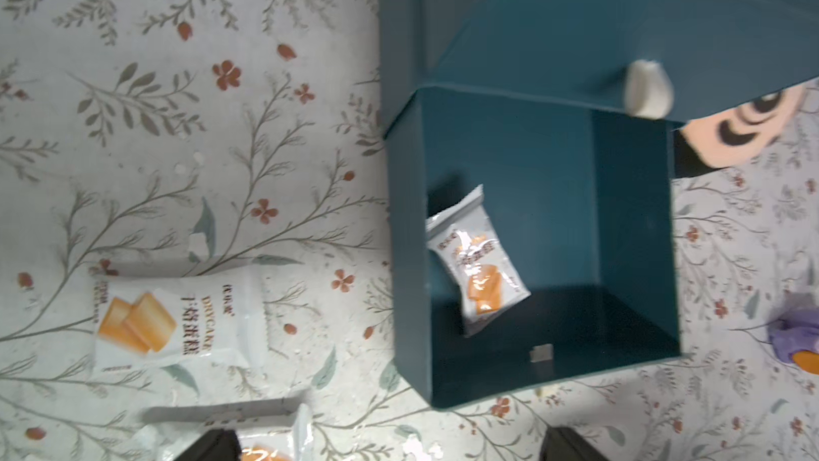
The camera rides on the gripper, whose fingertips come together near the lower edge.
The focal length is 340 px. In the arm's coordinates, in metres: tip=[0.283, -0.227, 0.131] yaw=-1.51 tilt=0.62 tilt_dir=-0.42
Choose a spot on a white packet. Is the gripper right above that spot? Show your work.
White packet: pixel (460, 233)
Where the gripper would land: (337, 353)
Offset right in the picture ~ 0.071 m
Offset up in the picture ~ 0.071 m
Picture right, in the arm's axes = (cos(yaw), sin(yaw)) = (cos(-1.51), sin(-1.51)) = (0.061, -0.998)
Picture up, in the arm's axes = (-sin(yaw), cos(yaw)) = (0.998, 0.061)
Move = offset right * picture right + offset up * picture up = 0.071 * (0.061, -0.998) + 0.071 * (0.998, 0.061) = (0.075, -0.067) m
New position = tip + move = (0.283, -0.227) + (0.075, -0.067) = (0.358, -0.294) m
Distance to move = sqrt(0.075**2 + (-0.067)**2) = 0.101 m
Lined up (within 0.02 m)? 0.101 >= 0.02, so no
